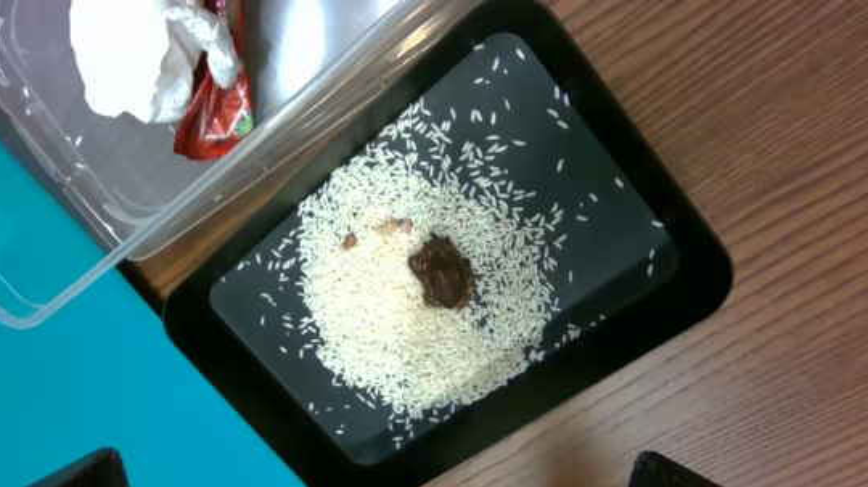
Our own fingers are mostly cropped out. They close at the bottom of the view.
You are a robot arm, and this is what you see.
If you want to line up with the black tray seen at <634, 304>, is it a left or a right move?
Right
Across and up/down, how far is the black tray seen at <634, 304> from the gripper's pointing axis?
148 millimetres right, then 62 millimetres down
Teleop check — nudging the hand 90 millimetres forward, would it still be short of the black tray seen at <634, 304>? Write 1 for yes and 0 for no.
1
